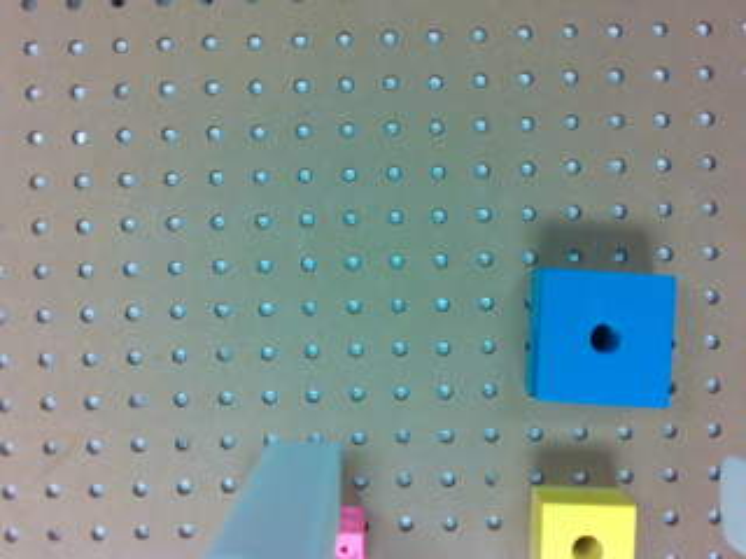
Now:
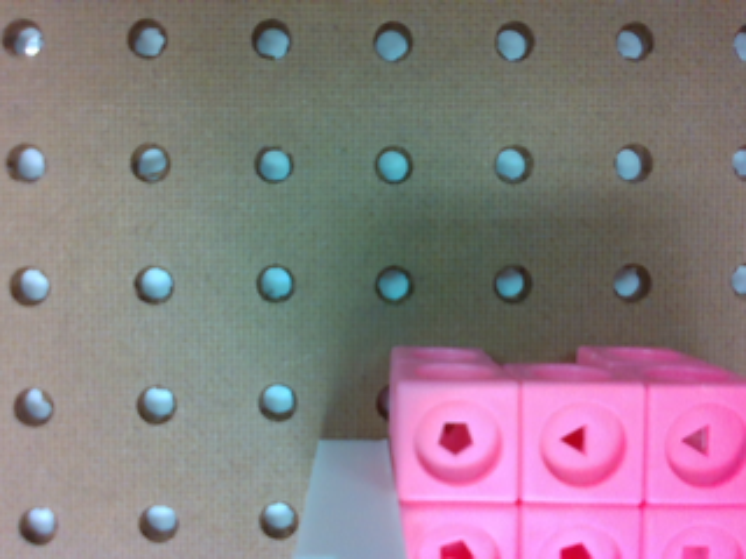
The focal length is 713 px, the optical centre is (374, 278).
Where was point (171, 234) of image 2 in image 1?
[191, 468]
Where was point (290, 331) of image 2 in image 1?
[234, 502]
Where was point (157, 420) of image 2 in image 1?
[187, 535]
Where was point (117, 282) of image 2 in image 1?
[172, 486]
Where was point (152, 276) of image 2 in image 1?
[184, 483]
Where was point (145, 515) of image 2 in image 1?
out of view
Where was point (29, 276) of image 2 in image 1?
[141, 484]
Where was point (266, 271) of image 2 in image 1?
[225, 480]
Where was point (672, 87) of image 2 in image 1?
[371, 410]
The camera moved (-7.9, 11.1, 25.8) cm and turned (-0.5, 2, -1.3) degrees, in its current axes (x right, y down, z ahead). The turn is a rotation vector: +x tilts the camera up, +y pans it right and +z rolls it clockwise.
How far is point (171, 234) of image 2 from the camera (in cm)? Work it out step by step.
Match in image 1: (191, 468)
Lens distortion: small
Without the rotation = (191, 468) rotated by (0.5, -2, 1.3) degrees = (160, 459)
Shift in y = 459 − 234 = 225 px
Pixels from centre = 459 − 278 = 181 px
Depth = (focal length × move down − pixels from centre × move ahead) / shift = (713 × 11.1 − 181 × 25.8) / 225 = (7914.3 − 4669.8) / 225 = 3244.5 / 225 = 14.4 cm
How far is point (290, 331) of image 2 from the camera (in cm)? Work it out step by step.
Match in image 1: (234, 502)
Lens distortion: small
Without the rotation = (234, 502) rotated by (0.5, -2, 1.3) degrees = (203, 493)
Shift in y = 493 − 331 = 162 px
Pixels from centre = 493 − 278 = 215 px
Depth = (focal length × move down − pixels from centre × move ahead) / shift = (713 × 11.1 − 215 × 25.8) / 162 = (7914.3 − 5547) / 162 = 2367.3 / 162 = 14.6 cm
